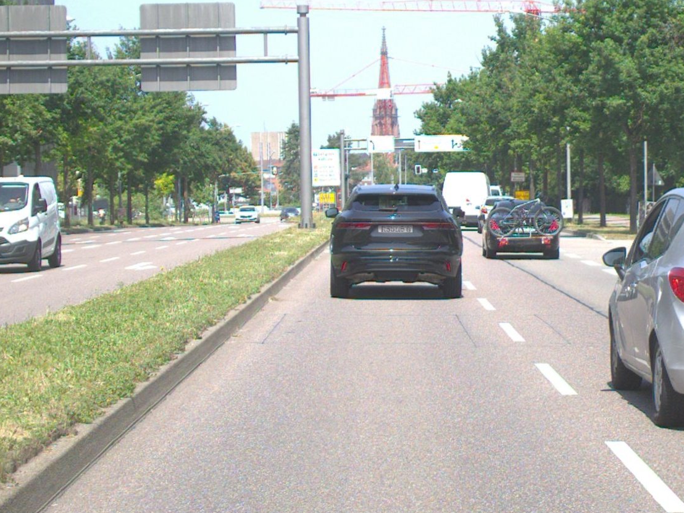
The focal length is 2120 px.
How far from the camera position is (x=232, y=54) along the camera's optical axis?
72905 millimetres

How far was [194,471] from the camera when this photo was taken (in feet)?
37.9

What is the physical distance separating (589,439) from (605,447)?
1.25ft

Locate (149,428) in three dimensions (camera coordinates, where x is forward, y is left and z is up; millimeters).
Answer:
(13546, 1221, -1084)

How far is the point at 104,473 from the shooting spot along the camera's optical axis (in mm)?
11424

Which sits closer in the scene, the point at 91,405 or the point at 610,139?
the point at 91,405

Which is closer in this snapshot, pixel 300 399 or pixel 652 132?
pixel 300 399

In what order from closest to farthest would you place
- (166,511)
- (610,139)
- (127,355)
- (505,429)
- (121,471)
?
(166,511) → (121,471) → (505,429) → (127,355) → (610,139)

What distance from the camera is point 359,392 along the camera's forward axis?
634 inches

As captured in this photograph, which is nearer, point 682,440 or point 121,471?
point 121,471

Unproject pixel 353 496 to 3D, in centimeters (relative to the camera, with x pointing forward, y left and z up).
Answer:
(1065, -6, -120)

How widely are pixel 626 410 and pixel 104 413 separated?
13.2 ft

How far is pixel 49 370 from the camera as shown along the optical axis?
49.0 feet

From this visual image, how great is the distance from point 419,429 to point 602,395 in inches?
106

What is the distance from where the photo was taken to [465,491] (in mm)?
10795

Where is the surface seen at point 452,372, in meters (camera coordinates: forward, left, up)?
(17.96, -0.94, -0.98)

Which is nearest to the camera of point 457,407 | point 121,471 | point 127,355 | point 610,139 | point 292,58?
point 121,471

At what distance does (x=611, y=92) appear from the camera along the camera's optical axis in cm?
7457

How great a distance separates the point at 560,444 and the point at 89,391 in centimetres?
296

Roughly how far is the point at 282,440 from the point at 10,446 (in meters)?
2.80

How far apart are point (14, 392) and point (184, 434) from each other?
1.08m

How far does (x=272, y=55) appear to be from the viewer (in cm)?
7279

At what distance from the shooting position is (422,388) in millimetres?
16365
